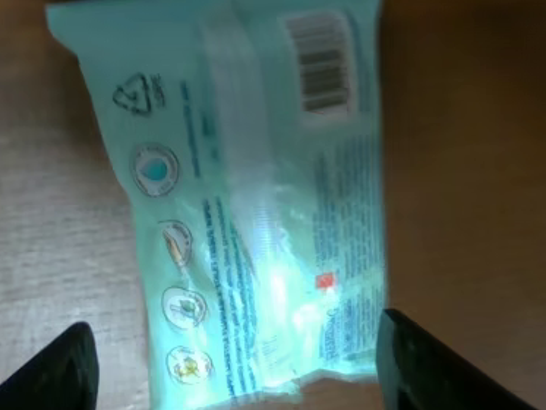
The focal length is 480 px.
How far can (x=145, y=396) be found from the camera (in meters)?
0.156

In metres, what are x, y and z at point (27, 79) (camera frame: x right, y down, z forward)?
(-0.066, -0.033, 0.119)

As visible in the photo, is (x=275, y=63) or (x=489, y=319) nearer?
(x=275, y=63)

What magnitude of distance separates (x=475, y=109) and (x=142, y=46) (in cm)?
11.1

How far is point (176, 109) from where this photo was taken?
0.112 meters

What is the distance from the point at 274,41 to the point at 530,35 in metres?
0.100

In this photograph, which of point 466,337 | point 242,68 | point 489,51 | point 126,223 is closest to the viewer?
point 242,68

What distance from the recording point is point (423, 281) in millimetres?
177

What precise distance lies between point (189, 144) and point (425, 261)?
10.1 cm

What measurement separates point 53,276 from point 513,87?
0.160 meters

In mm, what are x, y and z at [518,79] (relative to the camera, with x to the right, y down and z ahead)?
(82, -42, 165)

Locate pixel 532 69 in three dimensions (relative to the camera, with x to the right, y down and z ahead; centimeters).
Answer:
(8.6, -4.6, 16.6)

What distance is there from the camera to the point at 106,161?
132 millimetres

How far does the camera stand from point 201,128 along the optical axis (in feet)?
0.373

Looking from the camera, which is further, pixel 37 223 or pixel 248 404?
pixel 248 404

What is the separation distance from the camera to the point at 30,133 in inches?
4.85

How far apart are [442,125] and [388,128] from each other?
2.0 cm

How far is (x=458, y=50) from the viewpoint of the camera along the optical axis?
0.511 feet

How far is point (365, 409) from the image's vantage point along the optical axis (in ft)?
0.608

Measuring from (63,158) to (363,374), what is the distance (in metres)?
0.125

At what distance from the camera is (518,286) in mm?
191

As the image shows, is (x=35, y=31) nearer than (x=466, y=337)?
Yes

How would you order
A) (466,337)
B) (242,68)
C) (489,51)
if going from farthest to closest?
(466,337) → (489,51) → (242,68)
